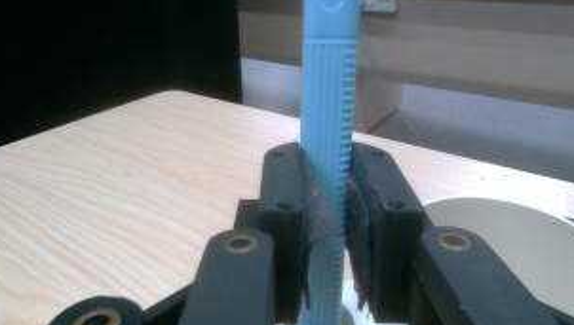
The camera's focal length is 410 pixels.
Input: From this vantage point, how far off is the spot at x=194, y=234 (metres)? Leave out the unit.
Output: 0.316
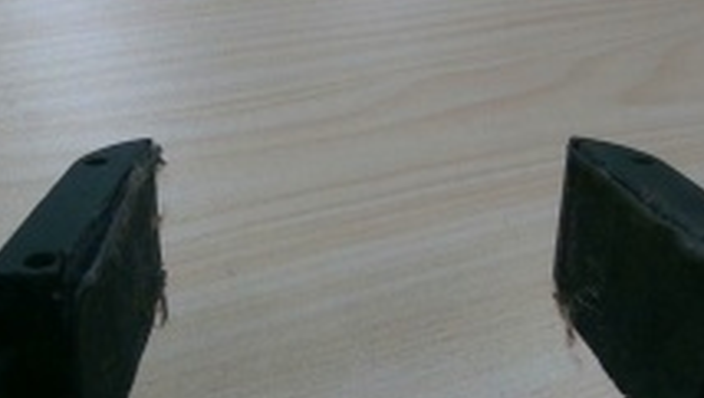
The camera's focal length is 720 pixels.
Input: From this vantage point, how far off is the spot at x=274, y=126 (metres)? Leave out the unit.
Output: 0.204
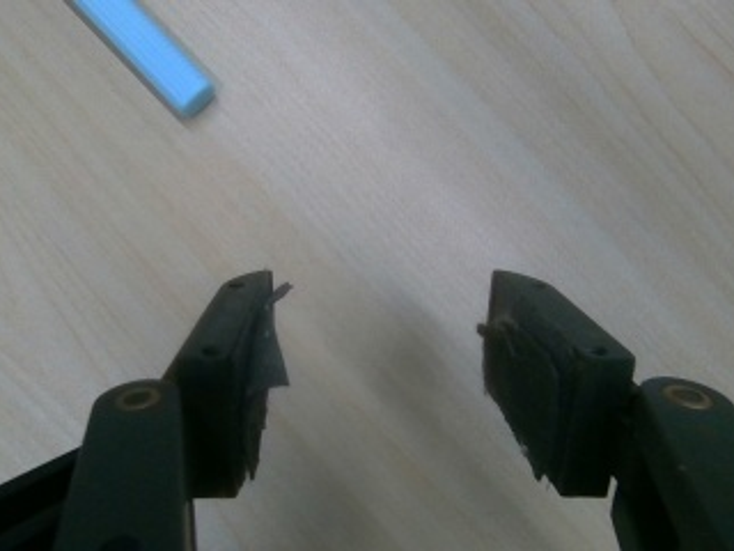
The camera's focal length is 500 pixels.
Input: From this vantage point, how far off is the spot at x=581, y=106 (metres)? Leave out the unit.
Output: 0.149
